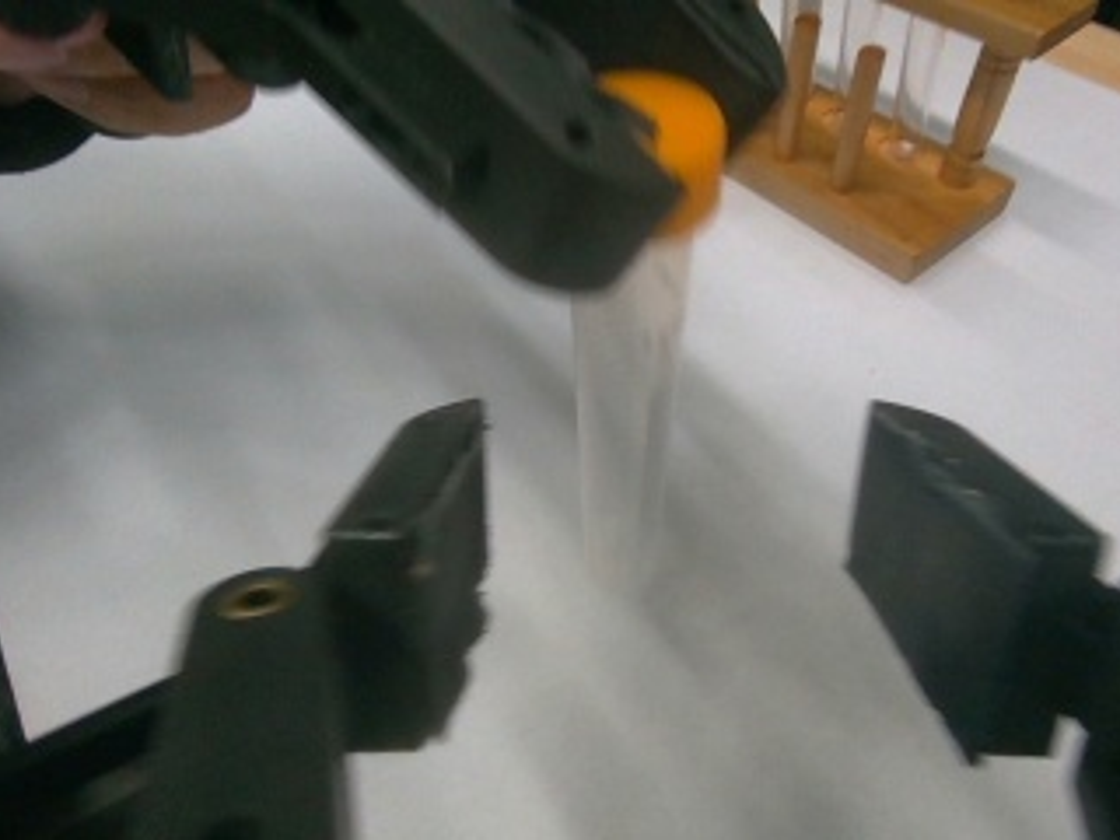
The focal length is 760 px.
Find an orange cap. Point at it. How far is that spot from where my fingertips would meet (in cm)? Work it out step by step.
Where the fingertips would meet: at (657, 478), depth ~ 11.2 cm
Orange cap: at (687, 145), depth ~ 8.7 cm
Forward = object depth - fingertip depth = 8.7 - 11.2 = -2.5 cm
Right of the fingertips ~ 0.1 cm
Down from the fingertips ~ -4.0 cm
Total distance = sqrt(forward**2 + right**2 + down**2) = sqrt((-2.5)**2 + 0.1**2 + (-4.0)**2) = 4.7 cm
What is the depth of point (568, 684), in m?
0.20
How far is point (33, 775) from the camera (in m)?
0.06
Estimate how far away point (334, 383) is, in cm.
27.3
